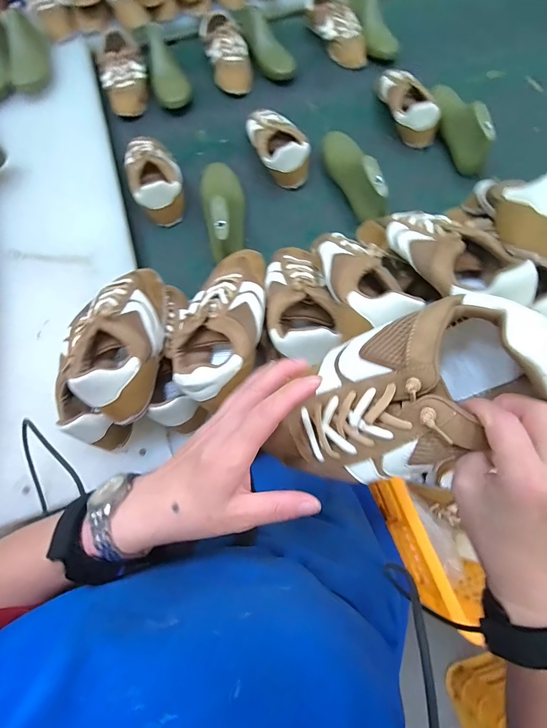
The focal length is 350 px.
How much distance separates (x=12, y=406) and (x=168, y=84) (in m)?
0.790

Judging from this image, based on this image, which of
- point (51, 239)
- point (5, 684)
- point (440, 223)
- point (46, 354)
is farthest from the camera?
point (51, 239)

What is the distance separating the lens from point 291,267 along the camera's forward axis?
463 mm

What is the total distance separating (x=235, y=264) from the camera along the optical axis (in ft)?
1.554

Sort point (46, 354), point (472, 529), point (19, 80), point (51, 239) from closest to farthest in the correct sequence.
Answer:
point (472, 529) < point (46, 354) < point (51, 239) < point (19, 80)

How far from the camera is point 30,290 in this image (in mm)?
556

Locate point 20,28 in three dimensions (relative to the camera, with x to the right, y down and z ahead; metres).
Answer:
(-0.583, -0.773, 0.796)

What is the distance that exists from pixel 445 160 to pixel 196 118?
58.0 centimetres

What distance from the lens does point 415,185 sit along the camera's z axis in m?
0.774

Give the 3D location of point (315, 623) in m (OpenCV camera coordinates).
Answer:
(0.027, 0.170, 0.227)

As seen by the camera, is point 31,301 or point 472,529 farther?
point 31,301

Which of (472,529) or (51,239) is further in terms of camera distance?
(51,239)

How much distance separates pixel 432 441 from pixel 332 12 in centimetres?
113.2

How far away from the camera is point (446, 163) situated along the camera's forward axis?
2.394 feet

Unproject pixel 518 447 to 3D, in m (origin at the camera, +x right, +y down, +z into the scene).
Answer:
(0.140, 0.048, 0.198)

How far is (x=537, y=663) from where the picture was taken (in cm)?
20.2

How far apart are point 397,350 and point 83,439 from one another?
374mm

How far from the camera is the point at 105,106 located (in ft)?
2.614

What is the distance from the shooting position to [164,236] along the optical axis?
70.0 centimetres

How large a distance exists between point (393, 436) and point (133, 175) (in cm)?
69.5

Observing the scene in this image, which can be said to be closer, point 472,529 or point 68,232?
point 472,529

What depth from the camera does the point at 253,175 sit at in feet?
2.433

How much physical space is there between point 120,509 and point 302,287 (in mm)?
302
